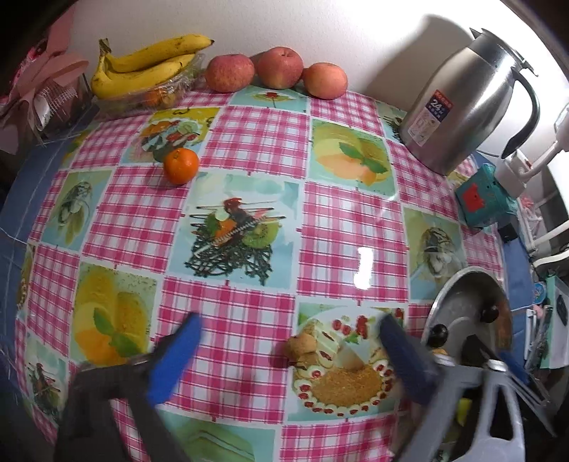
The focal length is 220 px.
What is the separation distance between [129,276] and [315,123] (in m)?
0.296

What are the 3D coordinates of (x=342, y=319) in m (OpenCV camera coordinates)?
(0.050, 0.064, 0.190)

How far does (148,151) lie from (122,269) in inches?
5.99

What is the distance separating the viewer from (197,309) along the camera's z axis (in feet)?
0.575

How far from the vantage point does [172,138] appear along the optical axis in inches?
8.94

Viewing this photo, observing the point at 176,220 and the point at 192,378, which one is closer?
the point at 192,378

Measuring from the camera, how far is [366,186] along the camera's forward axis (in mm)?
243

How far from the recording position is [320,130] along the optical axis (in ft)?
0.860

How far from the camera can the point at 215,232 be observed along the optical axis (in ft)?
0.655

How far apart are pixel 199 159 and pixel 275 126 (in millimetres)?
107

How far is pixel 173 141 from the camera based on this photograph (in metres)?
0.226

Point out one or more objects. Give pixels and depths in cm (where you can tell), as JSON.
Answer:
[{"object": "steel kettle", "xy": [462, 103]}, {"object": "teal box", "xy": [484, 199]}, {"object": "small brown fruit", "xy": [301, 347], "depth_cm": 15.7}, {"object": "tangerine", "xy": [180, 162], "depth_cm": 18.6}]

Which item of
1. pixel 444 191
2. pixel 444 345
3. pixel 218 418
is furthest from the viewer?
pixel 444 191

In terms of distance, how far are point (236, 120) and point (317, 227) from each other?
0.183 metres

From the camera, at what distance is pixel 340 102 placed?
30.4cm

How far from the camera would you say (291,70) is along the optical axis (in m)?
0.256

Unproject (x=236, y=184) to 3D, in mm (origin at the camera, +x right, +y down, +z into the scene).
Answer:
(-55, -69, 220)

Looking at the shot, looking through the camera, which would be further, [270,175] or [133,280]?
[270,175]
